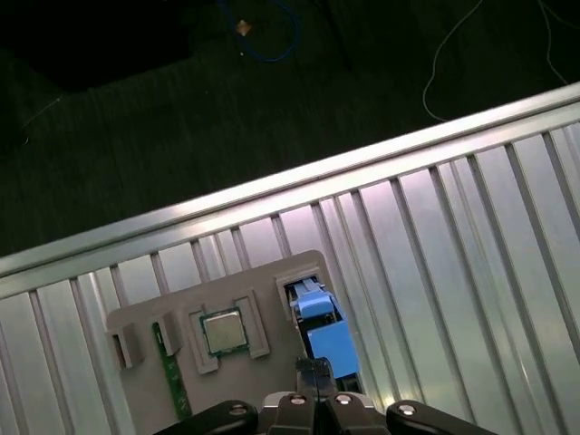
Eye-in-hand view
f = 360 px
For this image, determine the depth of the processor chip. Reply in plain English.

Measured from the camera, the processor chip is 31.2cm away.

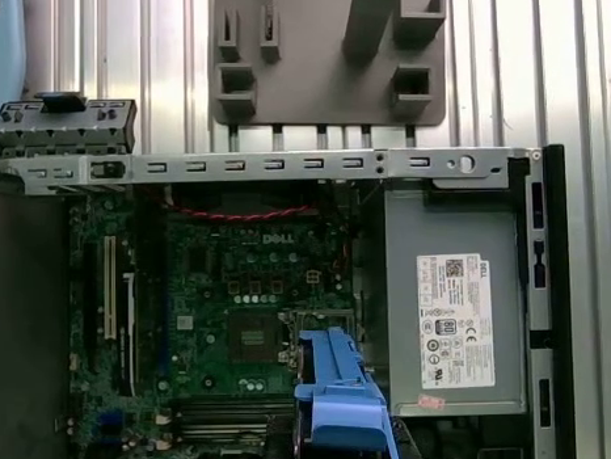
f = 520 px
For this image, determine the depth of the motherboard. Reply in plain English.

Measured from the camera, the motherboard is 44.2cm away.

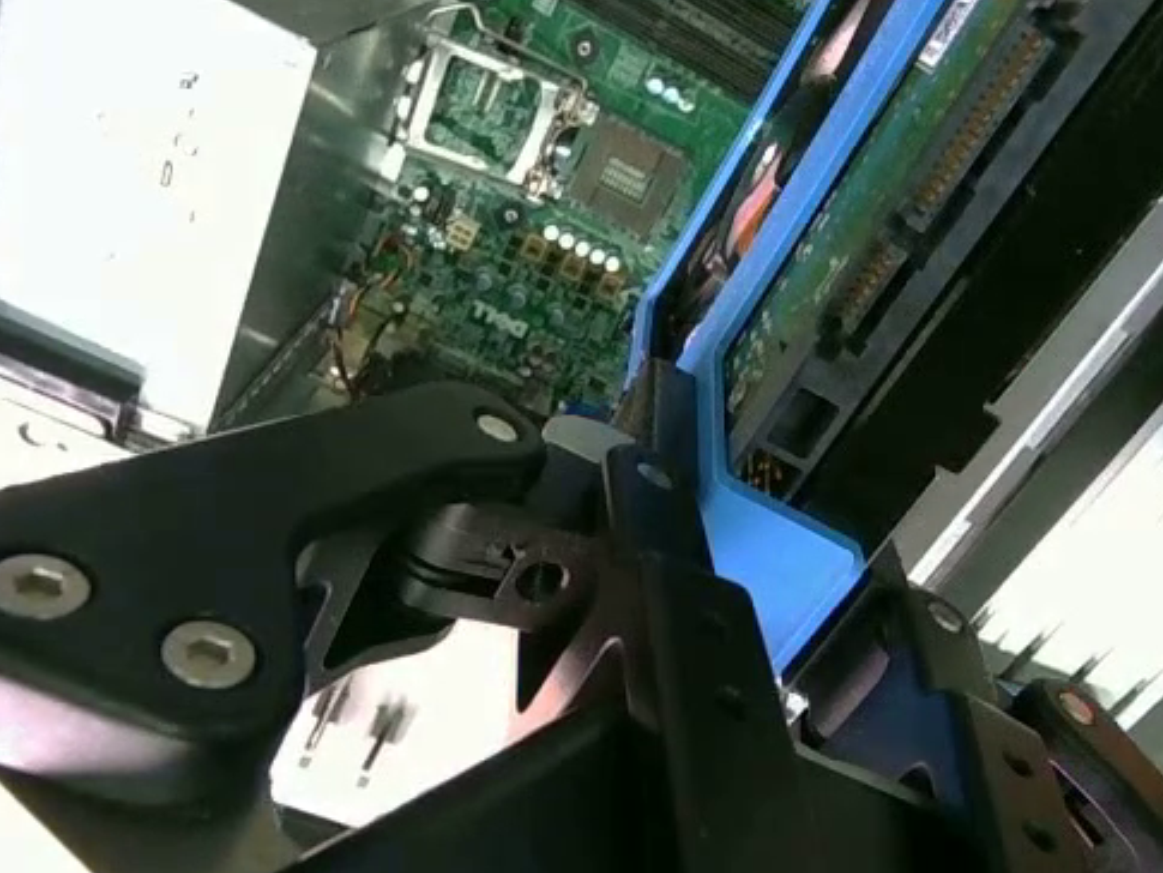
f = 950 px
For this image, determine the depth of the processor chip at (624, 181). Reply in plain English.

Measured from the camera, the processor chip at (624, 181) is 40.0cm away.

